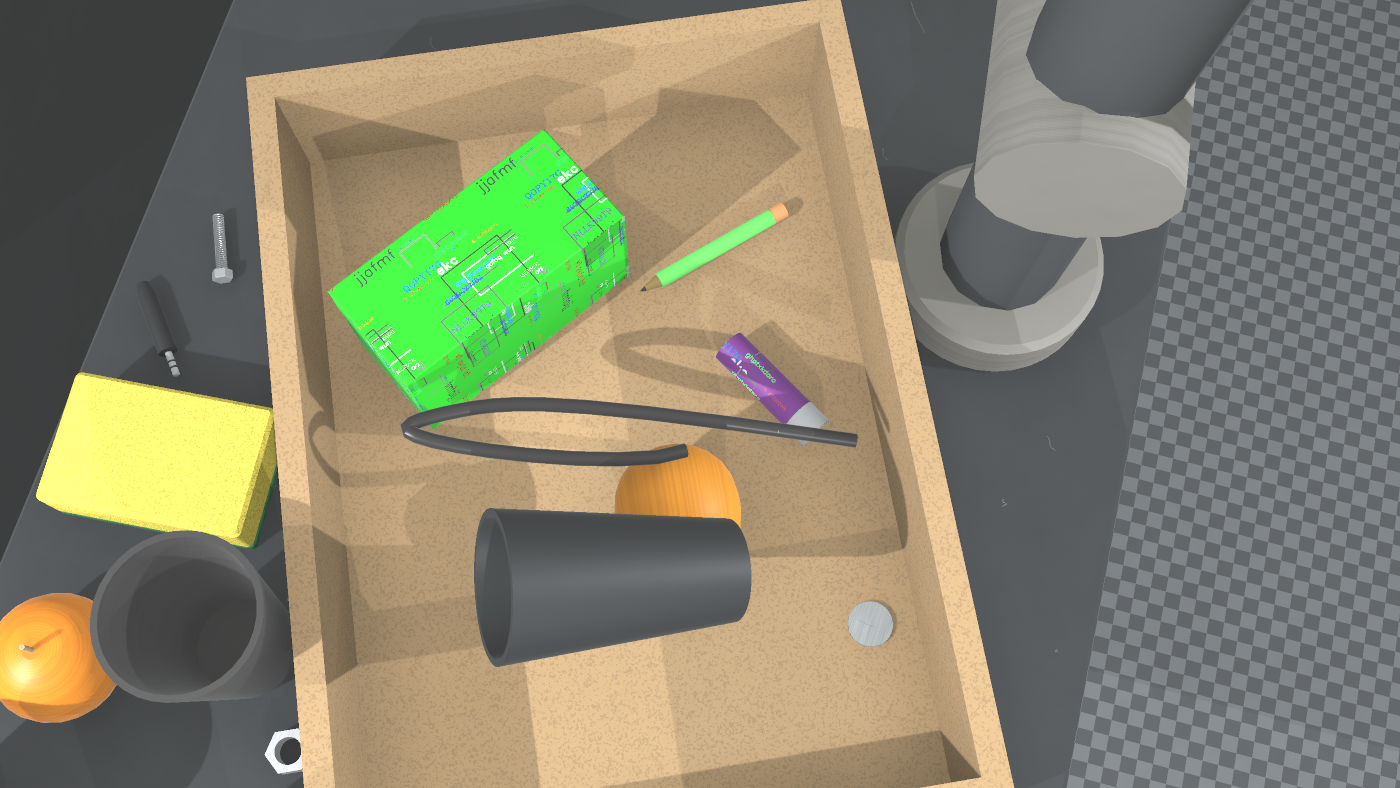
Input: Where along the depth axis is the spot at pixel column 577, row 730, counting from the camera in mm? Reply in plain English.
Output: 696 mm.
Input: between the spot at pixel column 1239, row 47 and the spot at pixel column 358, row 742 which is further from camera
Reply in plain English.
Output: Looks like the spot at pixel column 1239, row 47.
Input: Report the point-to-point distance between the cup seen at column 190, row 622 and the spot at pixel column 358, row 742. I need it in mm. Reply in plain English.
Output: Roughly 101 mm.
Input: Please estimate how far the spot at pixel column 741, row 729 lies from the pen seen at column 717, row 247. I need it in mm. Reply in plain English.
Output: About 248 mm.
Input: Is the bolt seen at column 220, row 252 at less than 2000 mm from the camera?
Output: yep
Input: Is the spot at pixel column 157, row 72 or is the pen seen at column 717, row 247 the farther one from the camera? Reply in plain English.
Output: The spot at pixel column 157, row 72 is further away.
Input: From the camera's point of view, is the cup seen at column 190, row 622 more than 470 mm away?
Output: yep
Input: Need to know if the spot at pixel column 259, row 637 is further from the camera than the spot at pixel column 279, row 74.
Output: nope
